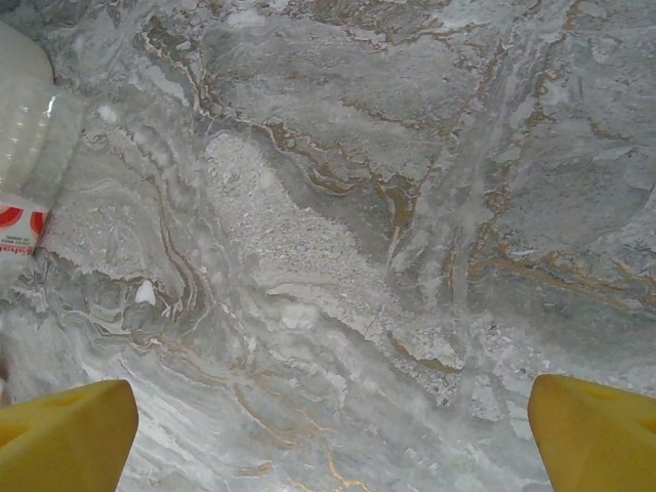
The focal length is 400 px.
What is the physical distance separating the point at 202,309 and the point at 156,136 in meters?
0.152

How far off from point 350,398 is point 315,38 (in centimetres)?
22.9

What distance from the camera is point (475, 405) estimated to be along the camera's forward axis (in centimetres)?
18.6

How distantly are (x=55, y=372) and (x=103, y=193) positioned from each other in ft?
0.503

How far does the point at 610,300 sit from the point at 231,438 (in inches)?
8.44

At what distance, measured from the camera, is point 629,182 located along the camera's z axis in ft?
0.571

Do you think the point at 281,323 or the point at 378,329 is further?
the point at 281,323

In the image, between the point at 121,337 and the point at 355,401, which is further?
the point at 121,337

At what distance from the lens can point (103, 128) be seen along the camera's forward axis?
358 mm

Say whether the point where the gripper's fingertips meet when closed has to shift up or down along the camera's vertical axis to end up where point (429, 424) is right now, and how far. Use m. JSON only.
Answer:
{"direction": "down", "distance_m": 0.051}

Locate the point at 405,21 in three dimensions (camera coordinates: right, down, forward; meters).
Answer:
(0.046, -0.136, 0.239)

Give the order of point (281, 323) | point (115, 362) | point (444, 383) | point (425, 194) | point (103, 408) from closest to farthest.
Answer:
point (103, 408) → point (444, 383) → point (425, 194) → point (281, 323) → point (115, 362)

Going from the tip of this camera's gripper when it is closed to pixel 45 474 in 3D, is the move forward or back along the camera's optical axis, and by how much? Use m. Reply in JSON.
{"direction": "back", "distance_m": 0.027}

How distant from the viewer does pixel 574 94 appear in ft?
0.625

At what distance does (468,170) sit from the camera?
20.7cm

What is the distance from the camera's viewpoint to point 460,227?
0.667ft

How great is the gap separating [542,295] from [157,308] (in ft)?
0.809

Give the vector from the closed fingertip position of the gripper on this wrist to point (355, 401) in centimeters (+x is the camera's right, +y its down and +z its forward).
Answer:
(1.3, 4.7, 11.8)

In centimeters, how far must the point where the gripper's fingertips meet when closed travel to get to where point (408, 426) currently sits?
12.3

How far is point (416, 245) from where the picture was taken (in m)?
0.212

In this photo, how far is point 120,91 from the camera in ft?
1.170

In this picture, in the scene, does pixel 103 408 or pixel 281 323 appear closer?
pixel 103 408

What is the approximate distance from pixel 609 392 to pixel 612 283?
0.365 ft

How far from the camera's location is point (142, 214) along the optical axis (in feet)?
1.025

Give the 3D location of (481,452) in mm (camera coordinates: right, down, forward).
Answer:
(69, 94, 181)

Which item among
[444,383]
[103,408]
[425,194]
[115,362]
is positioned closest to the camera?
[103,408]

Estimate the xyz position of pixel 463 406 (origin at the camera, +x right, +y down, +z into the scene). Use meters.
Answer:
(0.063, 0.075, 0.188)
